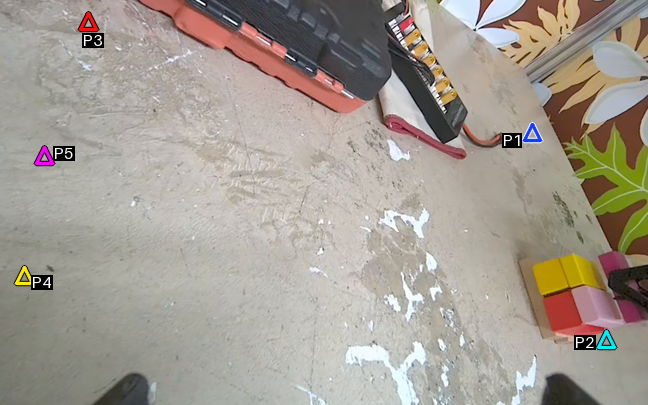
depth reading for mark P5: 18.0 cm.
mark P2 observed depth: 49.4 cm.
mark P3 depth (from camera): 21.7 cm.
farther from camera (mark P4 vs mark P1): Mark P1.
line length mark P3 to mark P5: 8.2 cm.
